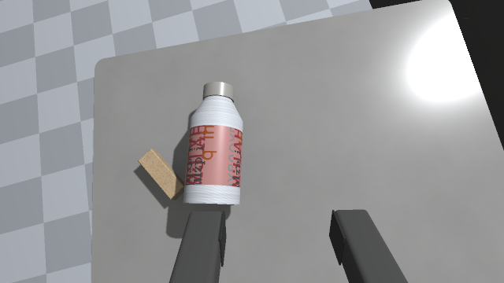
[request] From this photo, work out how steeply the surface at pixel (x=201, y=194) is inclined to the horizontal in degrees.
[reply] 7
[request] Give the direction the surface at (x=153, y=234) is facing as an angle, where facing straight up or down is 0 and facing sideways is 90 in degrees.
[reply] 0
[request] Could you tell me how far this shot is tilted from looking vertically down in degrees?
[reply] 15
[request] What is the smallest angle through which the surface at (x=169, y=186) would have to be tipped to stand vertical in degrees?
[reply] 90
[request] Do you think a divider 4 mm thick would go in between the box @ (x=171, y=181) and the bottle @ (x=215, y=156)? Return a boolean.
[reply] True
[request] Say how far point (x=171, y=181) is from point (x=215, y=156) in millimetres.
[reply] 63
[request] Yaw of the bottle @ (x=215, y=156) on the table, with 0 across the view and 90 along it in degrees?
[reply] 88
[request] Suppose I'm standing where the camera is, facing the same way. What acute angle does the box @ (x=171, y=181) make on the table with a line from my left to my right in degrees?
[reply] 46
